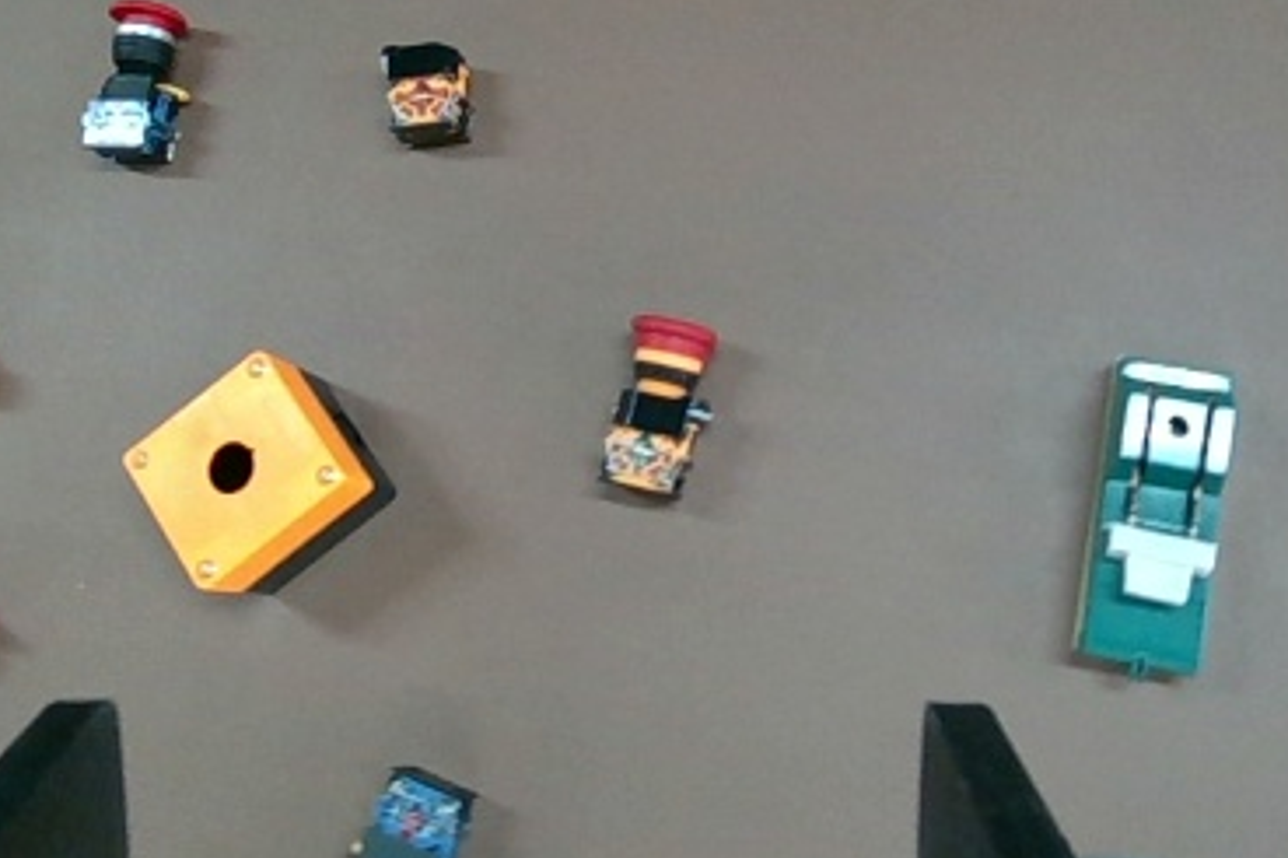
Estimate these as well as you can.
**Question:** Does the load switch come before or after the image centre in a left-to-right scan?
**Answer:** After

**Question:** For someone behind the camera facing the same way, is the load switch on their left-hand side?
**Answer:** No

